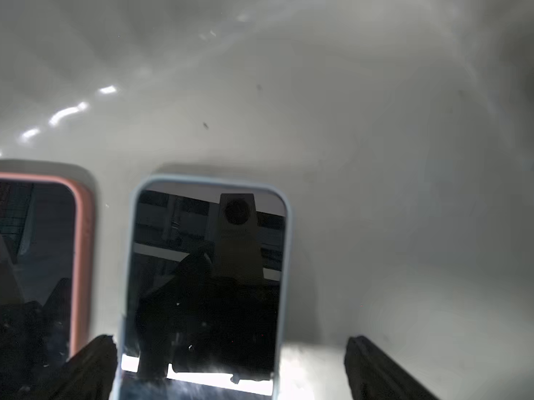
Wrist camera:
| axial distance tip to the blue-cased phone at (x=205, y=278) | 2.7 centimeters. |
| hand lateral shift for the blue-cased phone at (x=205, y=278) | 1.6 centimeters left. |
